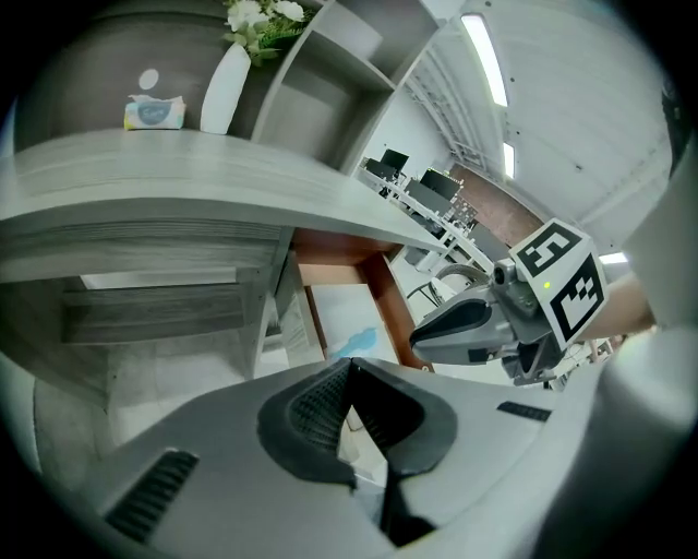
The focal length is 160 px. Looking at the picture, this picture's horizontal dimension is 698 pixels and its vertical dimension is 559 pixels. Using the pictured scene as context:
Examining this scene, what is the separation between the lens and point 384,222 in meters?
0.17

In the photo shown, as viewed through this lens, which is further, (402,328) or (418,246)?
(402,328)

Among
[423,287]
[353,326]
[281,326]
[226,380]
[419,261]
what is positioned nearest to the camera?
[281,326]

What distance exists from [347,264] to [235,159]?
23.6cm

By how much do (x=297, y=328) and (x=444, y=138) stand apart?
18.702ft

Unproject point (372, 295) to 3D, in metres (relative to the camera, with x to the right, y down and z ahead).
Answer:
(0.043, 0.030, 0.315)

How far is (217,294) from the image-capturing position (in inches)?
16.48

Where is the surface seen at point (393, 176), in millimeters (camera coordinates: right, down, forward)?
(753, -1825, 2582)

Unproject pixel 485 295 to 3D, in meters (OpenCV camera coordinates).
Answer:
(0.148, 0.017, 0.150)

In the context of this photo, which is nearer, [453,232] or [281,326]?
[281,326]

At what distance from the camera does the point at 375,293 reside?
31.6 centimetres

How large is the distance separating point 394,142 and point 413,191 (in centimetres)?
186.1

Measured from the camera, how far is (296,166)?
207 mm

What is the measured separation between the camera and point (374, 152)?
3.05 m

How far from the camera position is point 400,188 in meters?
2.53

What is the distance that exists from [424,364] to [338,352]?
0.488 ft

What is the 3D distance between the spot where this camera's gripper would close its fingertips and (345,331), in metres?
0.11

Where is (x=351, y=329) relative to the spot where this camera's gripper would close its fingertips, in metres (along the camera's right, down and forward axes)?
(-0.006, 0.017, 0.119)

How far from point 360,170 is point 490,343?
3.82 m

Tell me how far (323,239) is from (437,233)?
296.8 cm

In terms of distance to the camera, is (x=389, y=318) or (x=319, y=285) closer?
(x=319, y=285)

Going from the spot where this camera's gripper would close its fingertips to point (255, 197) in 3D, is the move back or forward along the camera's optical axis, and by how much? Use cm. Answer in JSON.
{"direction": "back", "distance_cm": 2.8}

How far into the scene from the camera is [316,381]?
0.229 ft

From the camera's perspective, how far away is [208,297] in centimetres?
39.9

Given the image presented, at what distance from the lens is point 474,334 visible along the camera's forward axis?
124 millimetres

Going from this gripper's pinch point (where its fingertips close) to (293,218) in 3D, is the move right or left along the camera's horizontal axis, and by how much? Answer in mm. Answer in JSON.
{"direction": "left", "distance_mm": 43}

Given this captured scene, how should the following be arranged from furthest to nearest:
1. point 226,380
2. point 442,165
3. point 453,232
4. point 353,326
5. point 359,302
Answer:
point 442,165
point 453,232
point 226,380
point 359,302
point 353,326
